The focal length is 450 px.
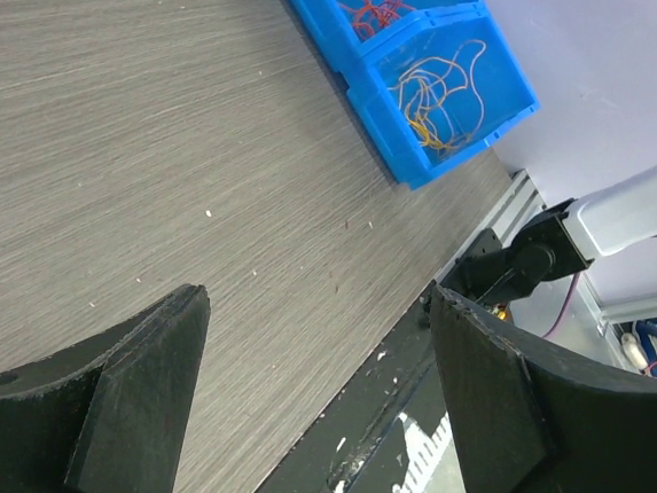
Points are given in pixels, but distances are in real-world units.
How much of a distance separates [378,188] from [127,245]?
28.6 centimetres

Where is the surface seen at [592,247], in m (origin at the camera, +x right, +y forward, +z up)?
(0.254, 0.431, 0.000)

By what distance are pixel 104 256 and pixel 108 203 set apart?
39 mm

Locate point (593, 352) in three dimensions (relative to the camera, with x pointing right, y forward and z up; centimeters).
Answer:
(42.4, 71.7, -17.0)

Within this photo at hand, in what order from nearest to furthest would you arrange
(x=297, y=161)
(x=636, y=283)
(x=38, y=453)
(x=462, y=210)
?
1. (x=38, y=453)
2. (x=297, y=161)
3. (x=462, y=210)
4. (x=636, y=283)

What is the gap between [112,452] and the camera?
82mm

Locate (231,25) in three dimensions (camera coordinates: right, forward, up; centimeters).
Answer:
(-9.8, 44.5, 22.1)

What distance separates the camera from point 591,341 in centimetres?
72.7

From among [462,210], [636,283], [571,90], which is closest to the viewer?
[462,210]

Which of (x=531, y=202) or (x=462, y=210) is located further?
(x=531, y=202)

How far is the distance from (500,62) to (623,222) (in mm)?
298

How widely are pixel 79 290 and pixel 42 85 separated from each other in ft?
0.495

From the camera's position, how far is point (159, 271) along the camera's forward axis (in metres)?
0.328

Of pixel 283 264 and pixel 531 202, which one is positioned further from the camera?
pixel 531 202

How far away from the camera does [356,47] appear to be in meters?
0.472

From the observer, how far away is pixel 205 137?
38.8cm

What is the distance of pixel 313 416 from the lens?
372 millimetres

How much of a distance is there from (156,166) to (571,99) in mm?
626

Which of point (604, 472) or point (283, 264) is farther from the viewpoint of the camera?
point (283, 264)

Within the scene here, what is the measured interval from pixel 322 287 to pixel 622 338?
0.651 metres

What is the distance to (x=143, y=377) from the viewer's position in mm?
96

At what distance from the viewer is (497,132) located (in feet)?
1.613

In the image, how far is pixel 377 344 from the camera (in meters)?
0.440
